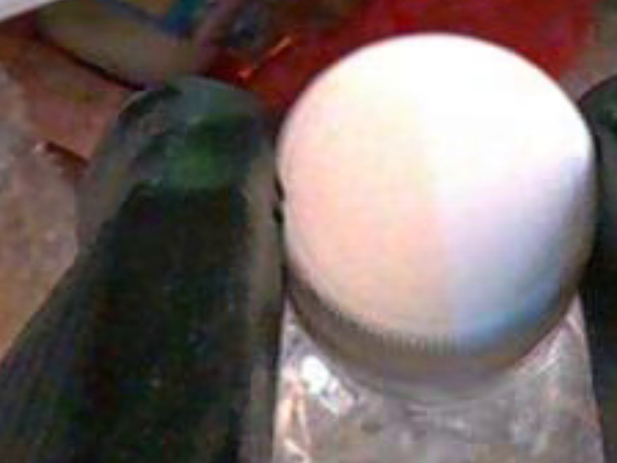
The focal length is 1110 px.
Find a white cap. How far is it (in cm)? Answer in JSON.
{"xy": [433, 158], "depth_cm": 8.8}
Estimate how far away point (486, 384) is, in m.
0.09
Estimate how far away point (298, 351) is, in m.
0.10
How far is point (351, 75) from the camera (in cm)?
9.2
